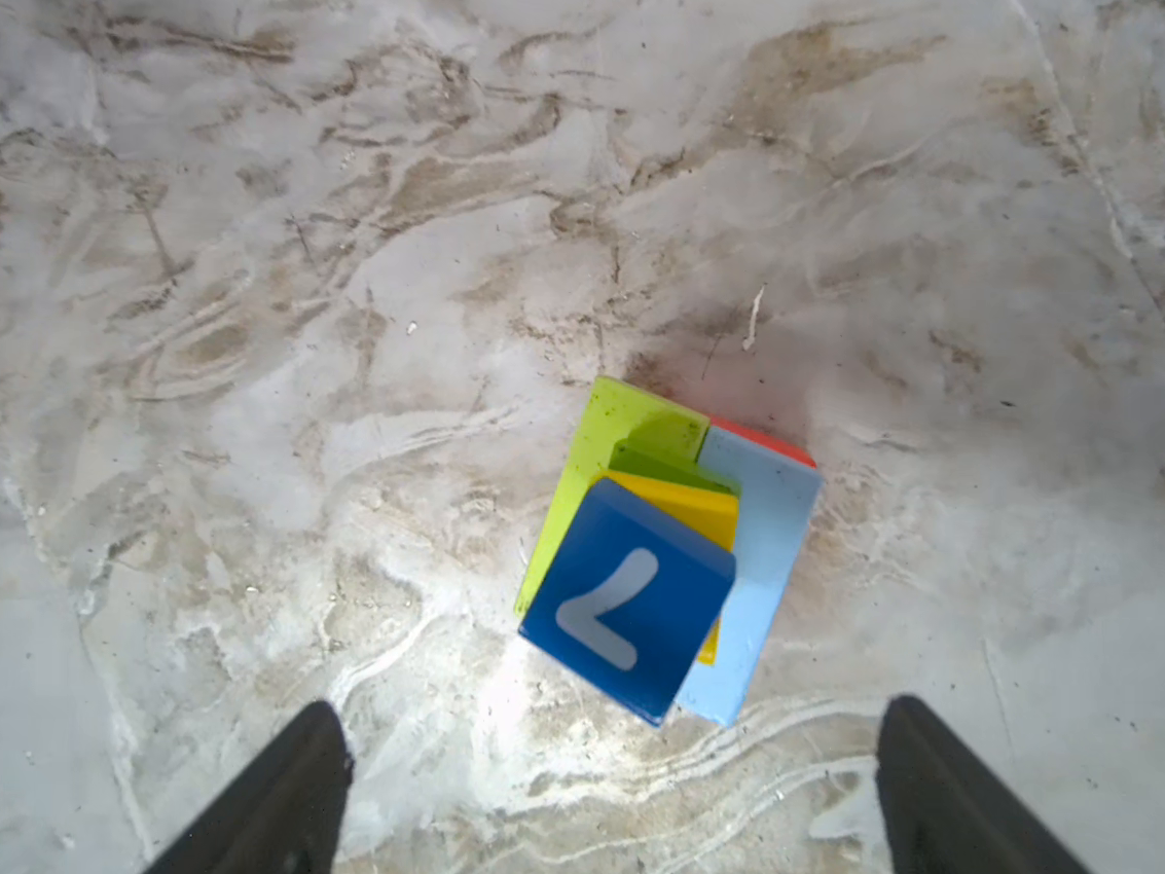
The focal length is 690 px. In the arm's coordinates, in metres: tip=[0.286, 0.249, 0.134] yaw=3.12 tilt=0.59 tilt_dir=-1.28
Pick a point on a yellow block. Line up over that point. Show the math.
Yellow block: at (700, 508)
Spot straight below the gripper: (635, 667)
Error right in the image ≈ 0.011 m
Error up in the image ≈ 0.023 m
Image right, in the arm's axes = (cos(yaw), sin(yaw)) = (cos(3.12), sin(3.12)) = (-1.000, 0.022)
Image up, in the arm's axes = (-sin(yaw), cos(yaw)) = (-0.022, -1.000)
Move = error right · image right + error up · image up = 0.011 · (-1.000, 0.022) + 0.023 · (-0.022, -1.000) = (-0.012, -0.023) m
Target = tip + move = (0.286, 0.249) + (-0.012, -0.023) = (0.274, 0.226) m
Distance to move = √((-0.012)² + (-0.023)²) = 0.026 m
Lined up before moving (within 0.02 m)? 0.026 ≥ 0.02, so no
